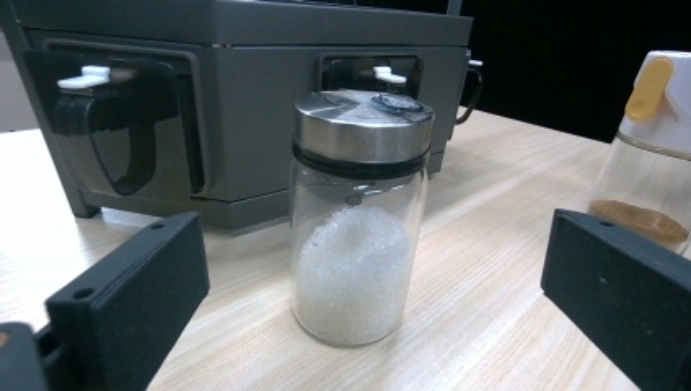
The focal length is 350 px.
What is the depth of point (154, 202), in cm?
22.9
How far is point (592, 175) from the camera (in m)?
0.388
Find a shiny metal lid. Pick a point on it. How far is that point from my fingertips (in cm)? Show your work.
Where the fingertips would meet: at (377, 216), depth ≈ 11.2 cm
Shiny metal lid: at (360, 126), depth ≈ 12.0 cm
Ahead = object depth − fingertip depth = 12.0 − 11.2 = 0.8 cm
Right of the fingertips ≈ -0.5 cm
Down from the fingertips ≈ -3.0 cm
Straight-line distance = √(ahead² + right² + down²) = √(0.8² + (-0.5)² + (-3.0)²) = 3.1 cm
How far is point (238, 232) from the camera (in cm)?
24.2
